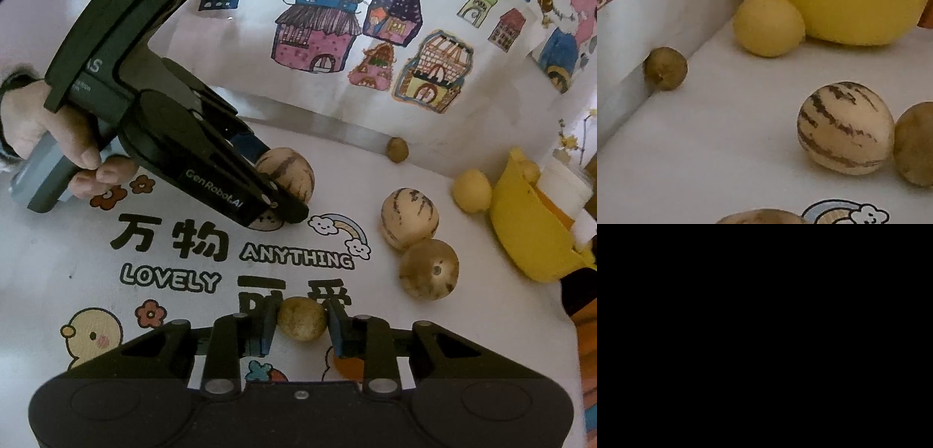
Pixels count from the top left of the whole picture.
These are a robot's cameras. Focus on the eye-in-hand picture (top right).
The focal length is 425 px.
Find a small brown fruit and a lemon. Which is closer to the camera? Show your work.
Small brown fruit: pixel (665, 68), depth ≈ 27.5 cm
Lemon: pixel (767, 23), depth ≈ 34.2 cm
Comparison: 27.5 < 34.2
Closer to the camera: small brown fruit
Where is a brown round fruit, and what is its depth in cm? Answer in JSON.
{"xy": [930, 143], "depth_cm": 21.7}
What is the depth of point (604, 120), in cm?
23.1
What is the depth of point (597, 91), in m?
0.21
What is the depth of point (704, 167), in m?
0.23
